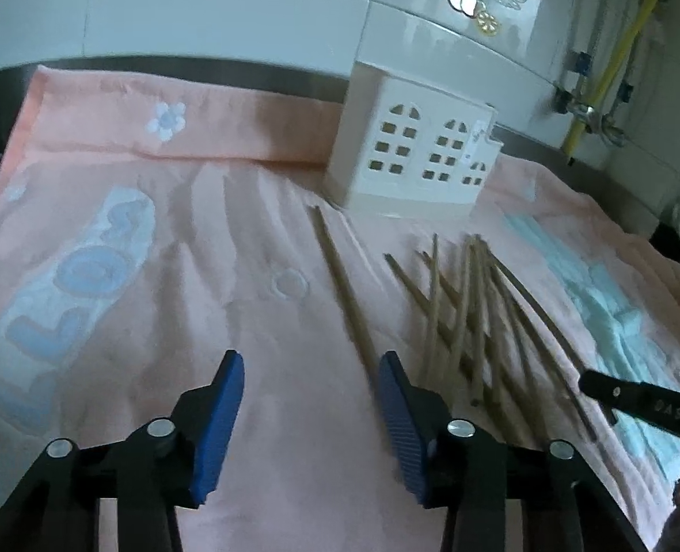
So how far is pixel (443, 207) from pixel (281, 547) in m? 0.362 m
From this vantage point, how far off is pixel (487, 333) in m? 0.257 m
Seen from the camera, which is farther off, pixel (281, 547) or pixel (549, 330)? Pixel (549, 330)
